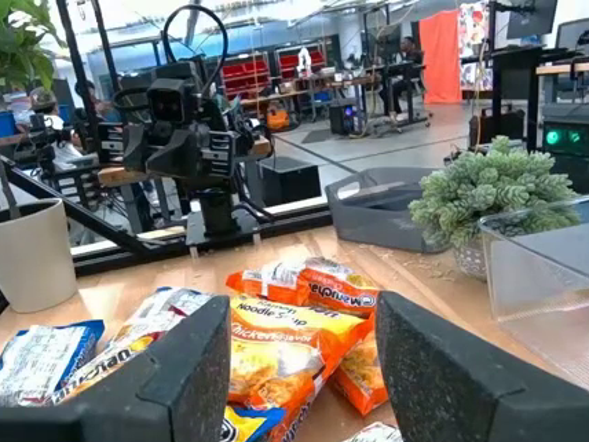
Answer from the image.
Estimate the distance between the fingertips and the orange-yellow packet at pixel (x=291, y=339). Answer in millimetres. Just the number. Answer: 214
